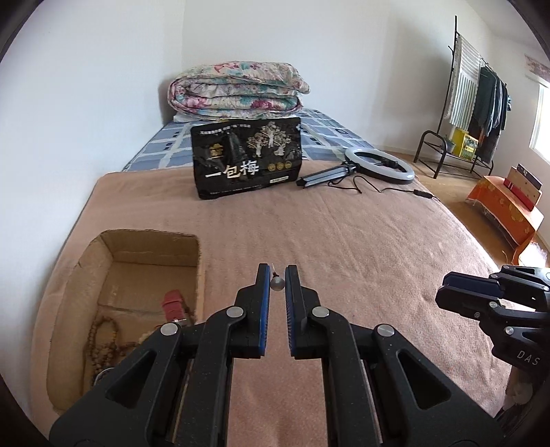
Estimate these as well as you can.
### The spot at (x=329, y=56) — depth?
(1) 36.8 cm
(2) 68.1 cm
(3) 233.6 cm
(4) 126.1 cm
4

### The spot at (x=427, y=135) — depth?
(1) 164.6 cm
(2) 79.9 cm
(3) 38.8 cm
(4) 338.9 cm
1

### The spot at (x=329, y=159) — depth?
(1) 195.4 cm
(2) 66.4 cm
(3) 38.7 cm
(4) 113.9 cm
2

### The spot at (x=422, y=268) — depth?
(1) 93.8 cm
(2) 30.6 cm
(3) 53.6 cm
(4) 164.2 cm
2

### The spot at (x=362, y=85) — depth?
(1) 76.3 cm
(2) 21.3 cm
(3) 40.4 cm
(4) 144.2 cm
4

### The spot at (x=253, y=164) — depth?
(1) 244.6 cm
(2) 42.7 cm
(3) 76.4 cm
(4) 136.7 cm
2

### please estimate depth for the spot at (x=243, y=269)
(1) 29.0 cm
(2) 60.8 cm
1

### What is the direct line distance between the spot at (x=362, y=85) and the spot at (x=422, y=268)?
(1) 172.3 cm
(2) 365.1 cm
1

